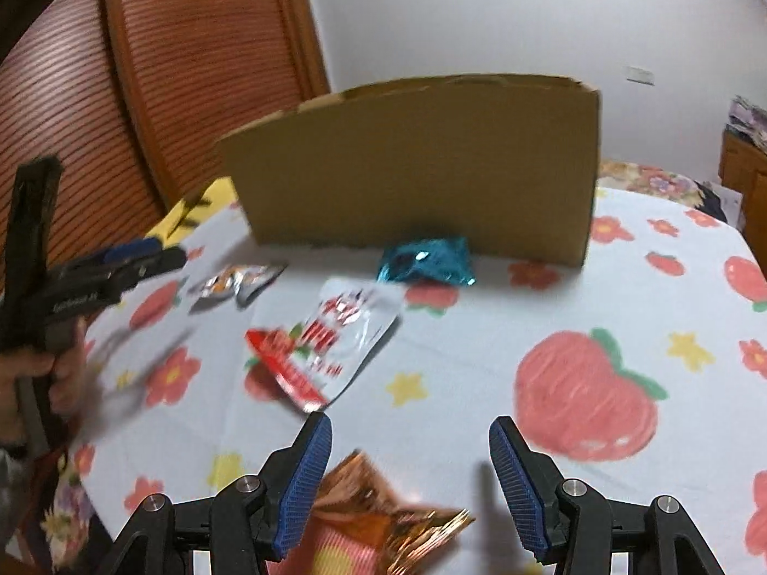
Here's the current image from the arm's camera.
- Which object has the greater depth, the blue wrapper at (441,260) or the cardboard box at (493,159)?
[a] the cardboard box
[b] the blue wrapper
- b
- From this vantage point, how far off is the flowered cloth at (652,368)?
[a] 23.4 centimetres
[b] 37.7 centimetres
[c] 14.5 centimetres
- c
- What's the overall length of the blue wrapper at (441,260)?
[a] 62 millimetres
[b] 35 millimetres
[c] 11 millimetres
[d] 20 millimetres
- a
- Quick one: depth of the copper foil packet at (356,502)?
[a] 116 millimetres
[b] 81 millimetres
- a
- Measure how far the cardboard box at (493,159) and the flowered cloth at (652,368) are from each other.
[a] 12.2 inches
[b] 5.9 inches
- b
